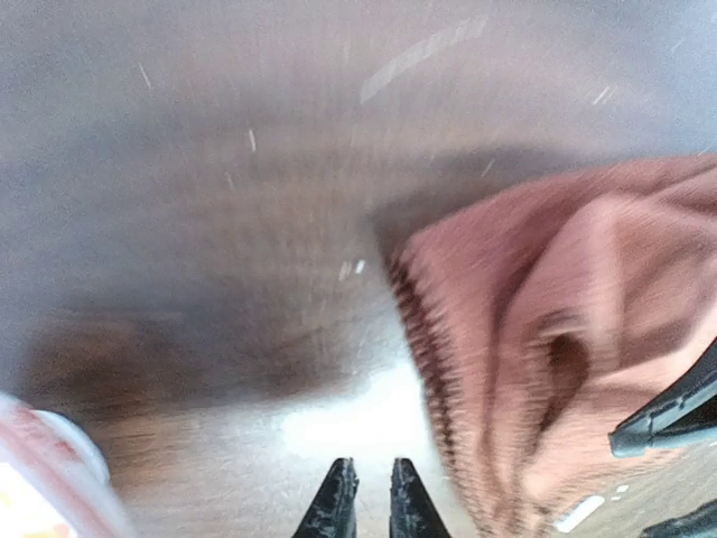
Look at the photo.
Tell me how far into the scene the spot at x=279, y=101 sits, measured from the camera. 106 mm
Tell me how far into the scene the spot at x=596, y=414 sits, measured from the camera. 133 mm
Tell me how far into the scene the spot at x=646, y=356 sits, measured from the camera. 131 mm
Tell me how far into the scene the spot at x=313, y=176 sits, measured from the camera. 112 mm
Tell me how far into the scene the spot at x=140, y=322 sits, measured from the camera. 109 mm
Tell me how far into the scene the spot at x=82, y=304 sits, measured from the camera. 104 mm
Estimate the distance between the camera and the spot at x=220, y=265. 111 mm
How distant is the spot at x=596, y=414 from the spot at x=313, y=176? 145 mm
